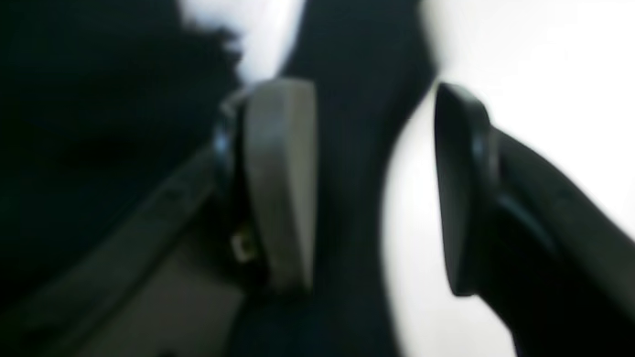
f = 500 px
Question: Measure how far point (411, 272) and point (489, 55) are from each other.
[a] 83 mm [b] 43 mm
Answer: [a] 83 mm

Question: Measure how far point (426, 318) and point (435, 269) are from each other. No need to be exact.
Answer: 15 mm.

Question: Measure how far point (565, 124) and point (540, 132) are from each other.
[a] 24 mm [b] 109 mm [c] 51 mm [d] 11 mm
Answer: [d] 11 mm

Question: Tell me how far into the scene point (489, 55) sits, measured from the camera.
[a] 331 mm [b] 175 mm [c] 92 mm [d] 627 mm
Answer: [b] 175 mm

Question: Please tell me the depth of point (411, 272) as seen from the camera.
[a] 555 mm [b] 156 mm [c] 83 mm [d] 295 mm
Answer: [b] 156 mm

